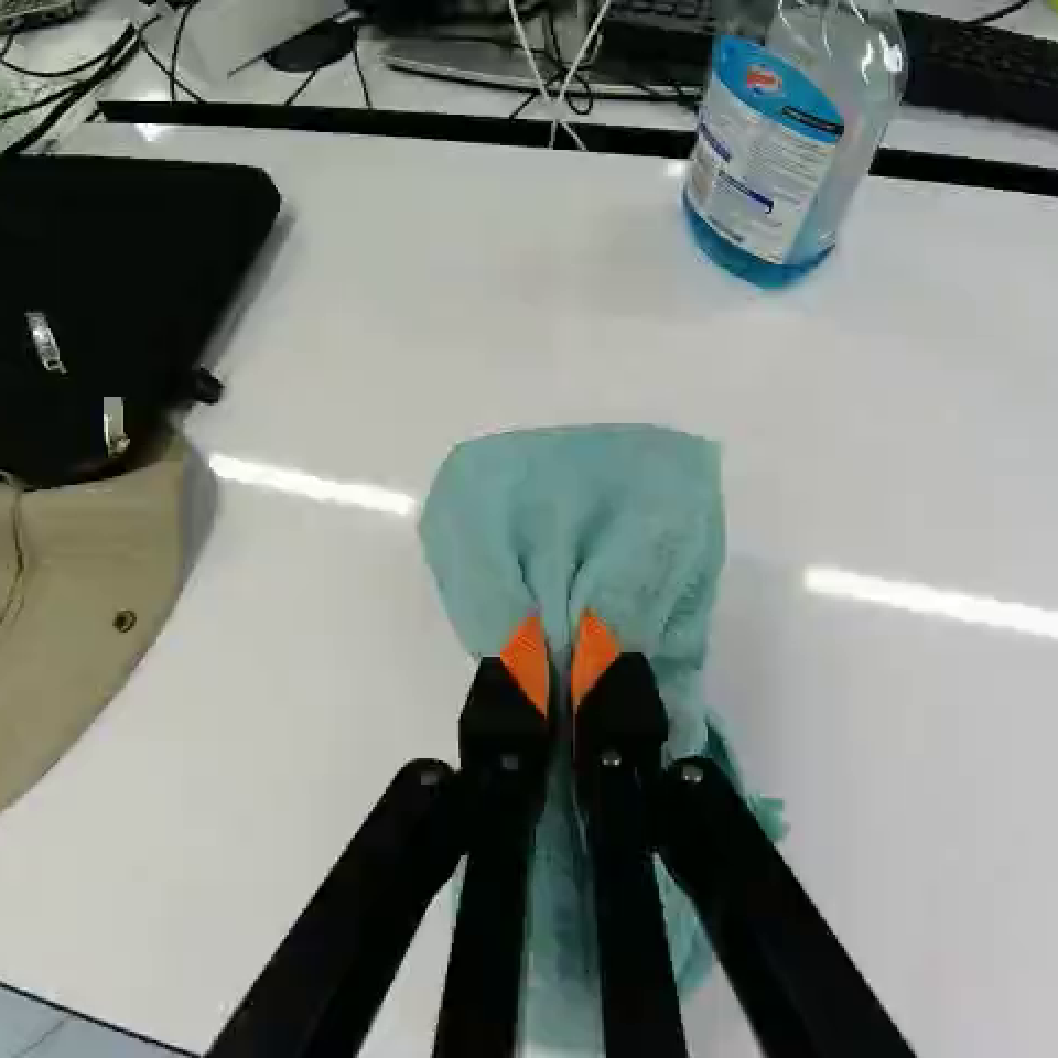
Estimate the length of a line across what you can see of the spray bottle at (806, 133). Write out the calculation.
Actual size ~ 10.4 cm
Opposite edges: (700, 113), (878, 148)
Size in the image = sqrt((878 - 700)**2 + (148 - 113)**2) = 181 px
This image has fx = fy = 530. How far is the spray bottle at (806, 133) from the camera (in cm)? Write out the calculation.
Depth = focal length * actual size / size in the image = 530 * 10.4 / 181 = 30.5 cm
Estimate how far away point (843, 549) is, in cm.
28.4
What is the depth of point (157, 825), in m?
0.244
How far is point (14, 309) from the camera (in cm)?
31.1
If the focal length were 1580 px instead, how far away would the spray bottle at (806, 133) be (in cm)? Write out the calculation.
Depth = focal length * actual size / size in the image = 1580 * 10.4 / 181 = 90.8 cm
